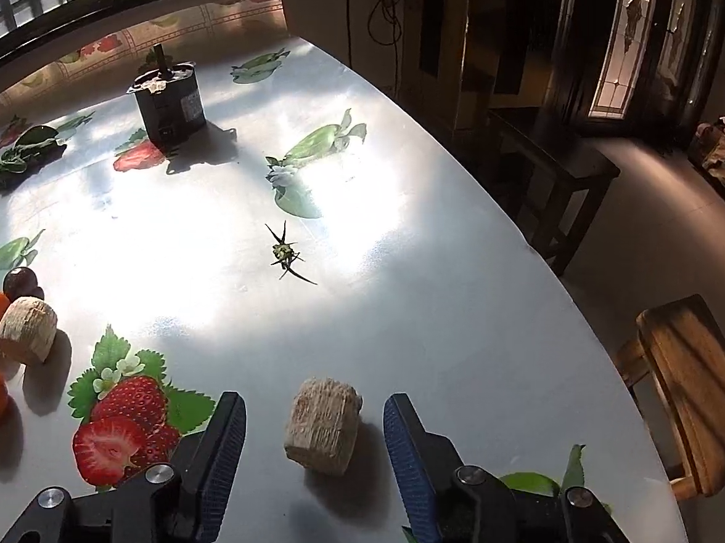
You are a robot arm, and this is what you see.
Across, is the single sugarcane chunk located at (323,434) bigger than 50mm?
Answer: no
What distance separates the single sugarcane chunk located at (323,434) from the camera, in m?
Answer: Its depth is about 0.121m.
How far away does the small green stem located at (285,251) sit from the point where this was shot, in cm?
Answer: It's roughly 20.7cm from the lens.
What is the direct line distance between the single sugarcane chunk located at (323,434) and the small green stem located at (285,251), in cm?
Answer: Around 11.4cm, point to point.
